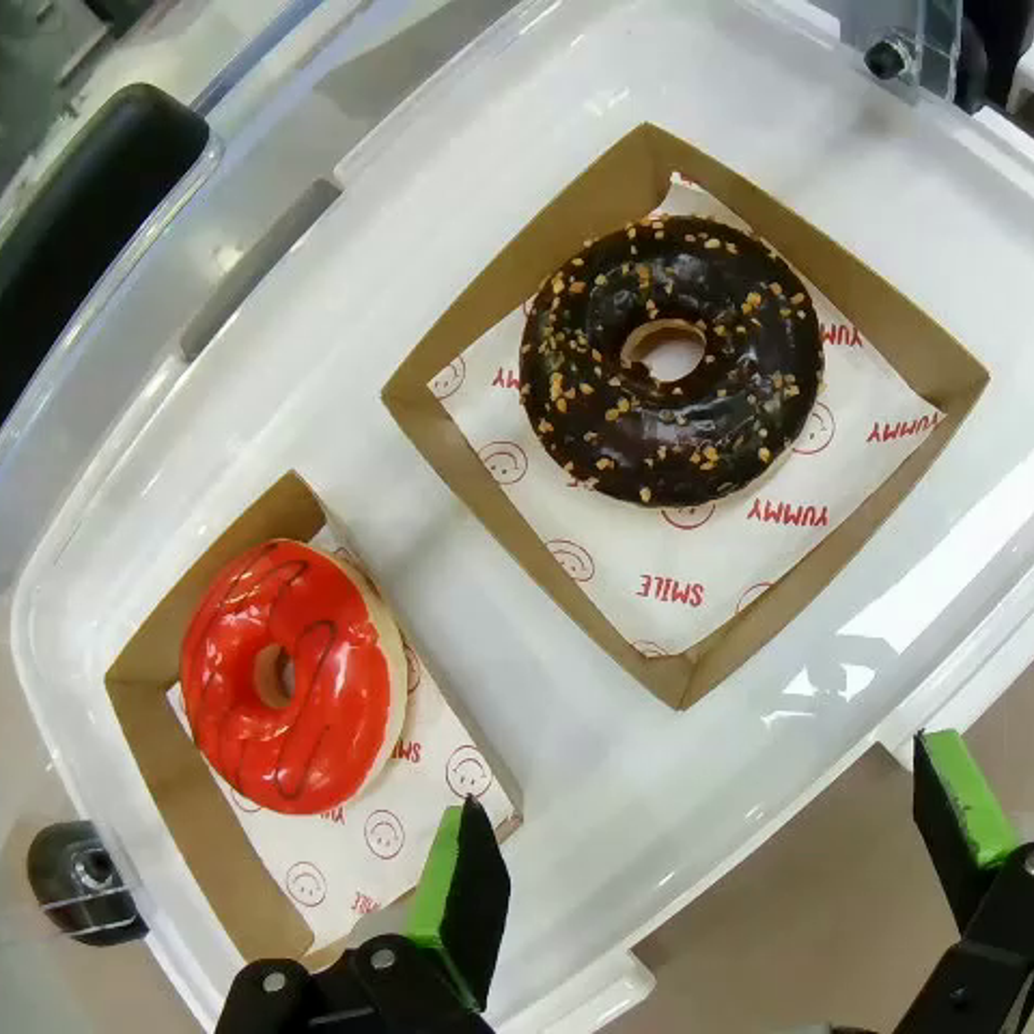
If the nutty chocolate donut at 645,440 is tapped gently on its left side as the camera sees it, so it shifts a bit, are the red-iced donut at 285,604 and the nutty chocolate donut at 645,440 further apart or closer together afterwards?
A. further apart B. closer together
A. further apart
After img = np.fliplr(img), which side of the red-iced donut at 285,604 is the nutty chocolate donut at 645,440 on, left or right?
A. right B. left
B. left
